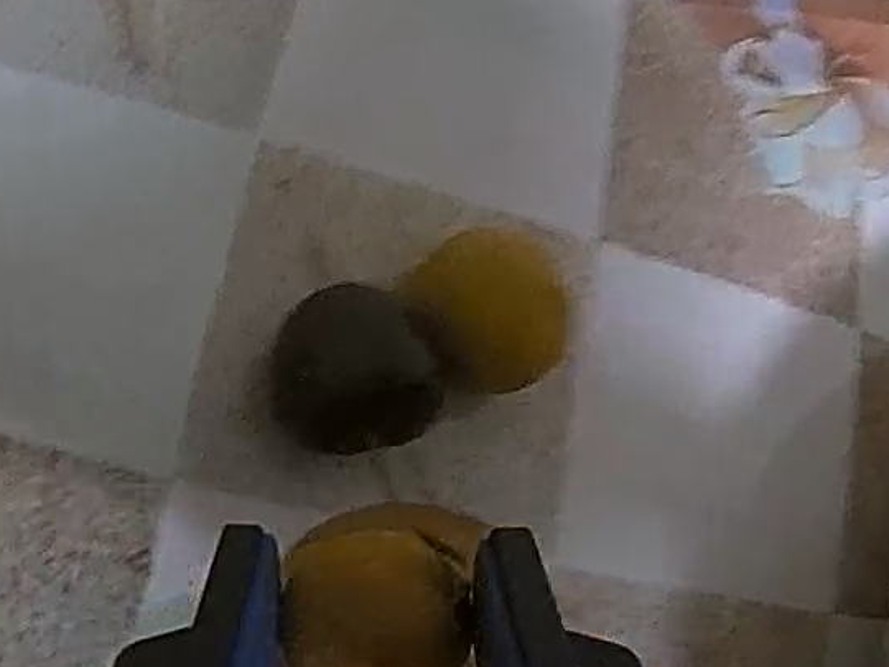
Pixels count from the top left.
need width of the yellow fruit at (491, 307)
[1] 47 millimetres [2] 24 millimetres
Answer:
[2] 24 millimetres
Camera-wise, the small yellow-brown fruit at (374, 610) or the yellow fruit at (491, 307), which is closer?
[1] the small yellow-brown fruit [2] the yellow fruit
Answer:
[1] the small yellow-brown fruit
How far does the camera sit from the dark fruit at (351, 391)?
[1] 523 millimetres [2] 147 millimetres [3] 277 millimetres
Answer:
[2] 147 millimetres
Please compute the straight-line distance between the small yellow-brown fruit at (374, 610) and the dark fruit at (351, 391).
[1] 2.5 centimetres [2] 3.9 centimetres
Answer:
[2] 3.9 centimetres
